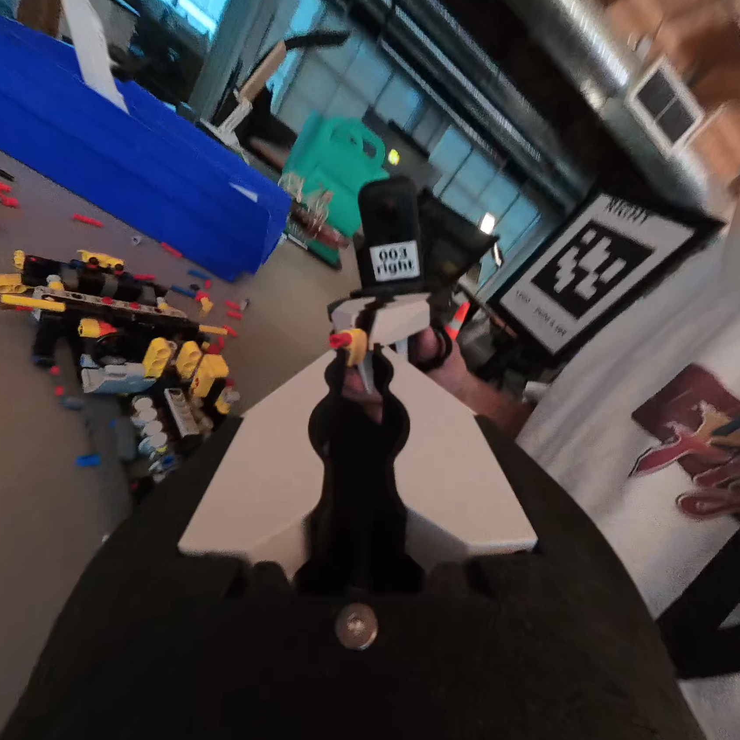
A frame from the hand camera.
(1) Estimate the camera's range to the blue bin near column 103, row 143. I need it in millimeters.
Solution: 346 mm.
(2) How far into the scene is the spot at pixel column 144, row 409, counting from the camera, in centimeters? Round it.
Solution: 17 cm.
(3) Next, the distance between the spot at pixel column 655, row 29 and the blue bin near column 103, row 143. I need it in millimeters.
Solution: 4938 mm.
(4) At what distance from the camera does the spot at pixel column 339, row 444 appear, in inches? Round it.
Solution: 12 in.
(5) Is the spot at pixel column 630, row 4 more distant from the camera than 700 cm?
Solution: No.
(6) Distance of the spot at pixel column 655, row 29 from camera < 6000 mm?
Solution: Yes.
